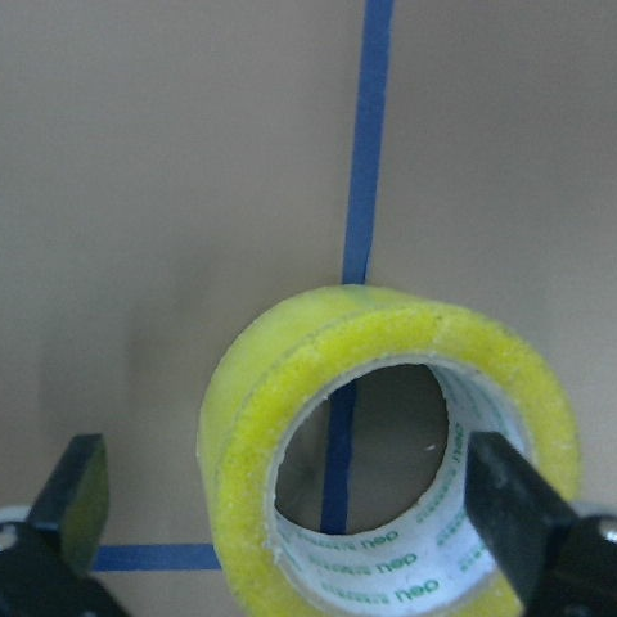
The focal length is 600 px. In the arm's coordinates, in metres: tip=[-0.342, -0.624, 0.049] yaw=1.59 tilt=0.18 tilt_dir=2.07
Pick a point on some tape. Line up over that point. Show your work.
Tape: at (424, 564)
Where the gripper would land: (282, 447)
Offset right in the picture ≈ 0.051 m
Offset up in the picture ≈ -0.052 m
Picture right, in the arm's axes = (cos(yaw), sin(yaw)) = (cos(1.59), sin(1.59)) = (-0.019, 1.000)
Picture up, in the arm's axes = (-sin(yaw), cos(yaw)) = (-1.000, -0.019)
Move = offset right · picture right + offset up · picture up = 0.051 · (-0.019, 1.000) + (-0.052) · (-1.000, -0.019) = (0.051, 0.052) m
Target = tip + move = (-0.342, -0.624) + (0.051, 0.052) = (-0.291, -0.572) m
Distance to move = √(0.051² + 0.052²) = 0.073 m
Lined up to begin with (within 0.02 m)? 0.073 ≥ 0.02, so no
